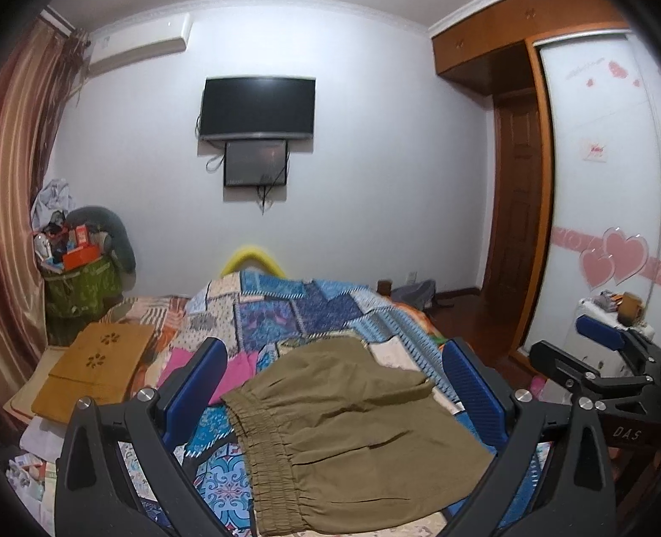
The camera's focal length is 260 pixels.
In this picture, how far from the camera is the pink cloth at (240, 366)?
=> 0.58 metres.
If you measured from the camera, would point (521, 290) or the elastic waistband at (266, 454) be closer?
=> The elastic waistband at (266, 454).
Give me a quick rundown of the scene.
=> It's a bedroom with an olive-brown garment laid out on a patchwork-patterned bed cover, with black gripper arms in the foreground. Two dark screens hang on the white wall beyond the bed, with an air conditioner up to the left. There's a curtain and a pile of items on the left, and a wooden door and a white sliding door on the right.
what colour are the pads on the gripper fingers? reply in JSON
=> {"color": "blue"}
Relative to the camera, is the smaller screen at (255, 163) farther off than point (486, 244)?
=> No.
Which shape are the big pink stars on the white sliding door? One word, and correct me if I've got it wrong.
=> Hearts
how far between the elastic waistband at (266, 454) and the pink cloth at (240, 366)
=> 0.33 metres.
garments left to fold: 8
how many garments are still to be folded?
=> 8 garments left
